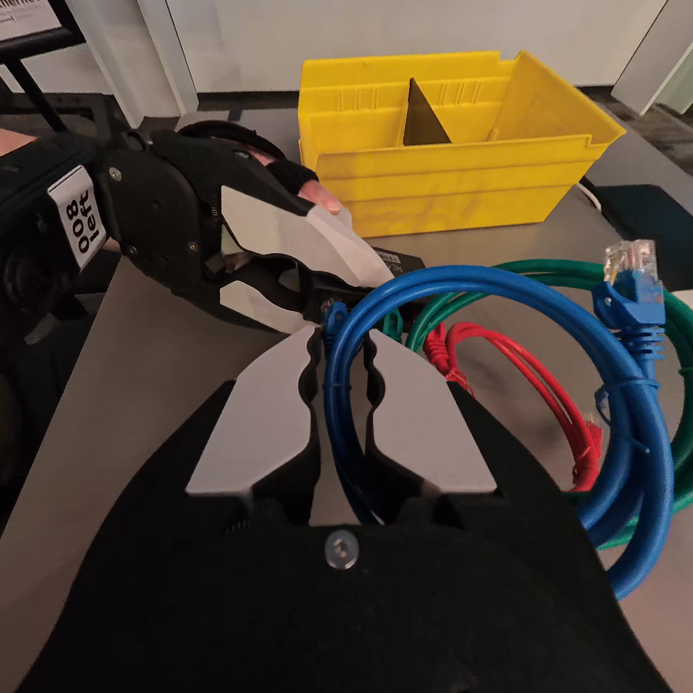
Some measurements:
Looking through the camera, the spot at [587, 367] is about 25.8 cm away.
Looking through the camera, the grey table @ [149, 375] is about 24.8 cm away.
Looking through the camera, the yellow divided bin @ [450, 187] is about 29.1 cm away.
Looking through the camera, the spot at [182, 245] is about 15.2 cm away.
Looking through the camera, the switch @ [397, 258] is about 18.3 cm away.
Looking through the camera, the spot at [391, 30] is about 198.8 cm away.
